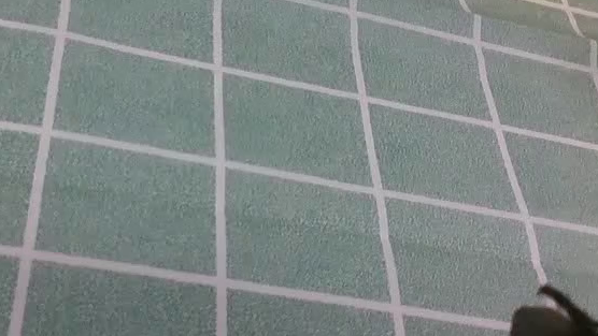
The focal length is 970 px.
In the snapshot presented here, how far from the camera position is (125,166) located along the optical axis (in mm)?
251

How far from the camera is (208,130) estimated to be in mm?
271

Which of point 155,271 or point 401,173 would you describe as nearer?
point 155,271

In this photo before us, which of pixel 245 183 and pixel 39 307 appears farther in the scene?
pixel 245 183

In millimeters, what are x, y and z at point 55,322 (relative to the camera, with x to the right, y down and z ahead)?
(-54, 34, 214)

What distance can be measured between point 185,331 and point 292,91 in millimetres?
95

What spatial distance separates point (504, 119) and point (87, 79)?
138mm

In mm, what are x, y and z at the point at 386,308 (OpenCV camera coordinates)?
(22, 36, 251)

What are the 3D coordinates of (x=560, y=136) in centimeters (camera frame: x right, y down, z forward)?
(8.6, -1.0, 32.8)

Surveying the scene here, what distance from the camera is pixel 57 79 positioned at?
26.2cm

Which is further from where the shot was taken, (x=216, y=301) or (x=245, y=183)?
(x=245, y=183)

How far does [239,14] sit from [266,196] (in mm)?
75

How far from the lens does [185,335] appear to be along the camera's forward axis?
22.4cm

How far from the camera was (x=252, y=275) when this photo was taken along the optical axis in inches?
9.56

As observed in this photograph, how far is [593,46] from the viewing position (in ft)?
1.22

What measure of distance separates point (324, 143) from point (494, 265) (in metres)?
0.06

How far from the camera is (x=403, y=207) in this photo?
0.28 meters

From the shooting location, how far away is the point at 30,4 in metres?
0.28

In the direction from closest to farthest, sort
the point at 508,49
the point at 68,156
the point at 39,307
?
the point at 39,307 → the point at 68,156 → the point at 508,49

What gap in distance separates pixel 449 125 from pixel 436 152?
16mm

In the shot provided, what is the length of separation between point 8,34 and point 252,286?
0.10 meters

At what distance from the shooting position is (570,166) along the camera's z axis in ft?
1.05

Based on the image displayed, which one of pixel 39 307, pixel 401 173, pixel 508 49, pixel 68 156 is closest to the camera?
pixel 39 307
